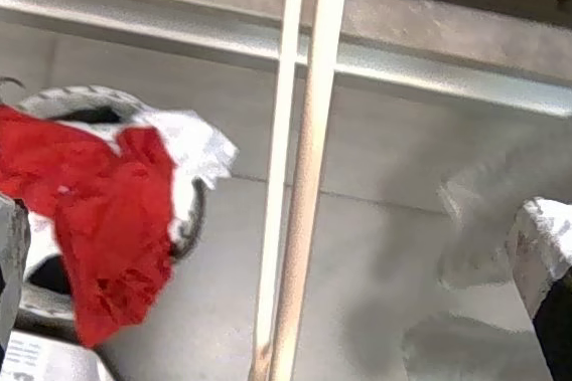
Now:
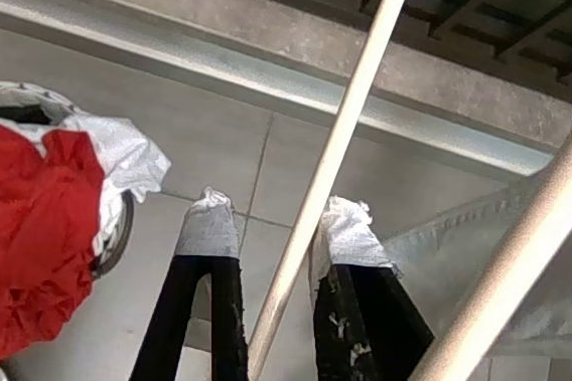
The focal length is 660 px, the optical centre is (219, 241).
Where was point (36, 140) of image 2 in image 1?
[109, 139]
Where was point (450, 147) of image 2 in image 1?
[517, 103]
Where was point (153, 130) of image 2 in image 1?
[217, 117]
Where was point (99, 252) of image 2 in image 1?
[176, 239]
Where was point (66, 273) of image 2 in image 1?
[147, 261]
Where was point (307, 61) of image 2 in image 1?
[362, 33]
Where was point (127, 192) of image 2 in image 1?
[197, 180]
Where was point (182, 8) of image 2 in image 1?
out of view
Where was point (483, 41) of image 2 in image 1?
out of view
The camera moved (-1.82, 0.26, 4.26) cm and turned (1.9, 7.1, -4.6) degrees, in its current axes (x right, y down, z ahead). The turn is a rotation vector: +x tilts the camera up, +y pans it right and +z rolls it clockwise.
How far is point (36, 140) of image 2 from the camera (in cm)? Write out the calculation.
Same point in image 1: (109, 139)
Lens distortion: small
Corrected for the turn = (109, 139) rotated by (-1.9, -7.1, 4.6) degrees = (32, 147)
Parallax in y = 147 - 140 = 7 px, too small to triangulate
Depth by eye ≈ 93.0 cm
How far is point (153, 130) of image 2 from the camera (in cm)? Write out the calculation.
Same point in image 1: (217, 117)
Lens distortion: small
Corrected for the turn = (217, 117) rotated by (-1.9, -7.1, 4.6) degrees = (144, 136)
Parallax in x = 144 - 153 = -9 px, too small to triangulate
Depth by eye ≈ 131.4 cm
